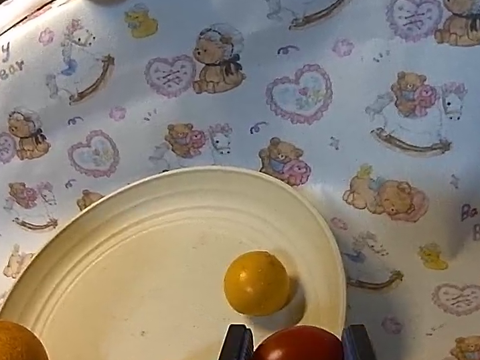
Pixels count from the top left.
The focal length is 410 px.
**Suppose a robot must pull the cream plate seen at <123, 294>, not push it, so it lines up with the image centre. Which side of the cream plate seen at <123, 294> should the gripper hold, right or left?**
right

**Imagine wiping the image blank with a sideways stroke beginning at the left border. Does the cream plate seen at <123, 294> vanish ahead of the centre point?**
yes

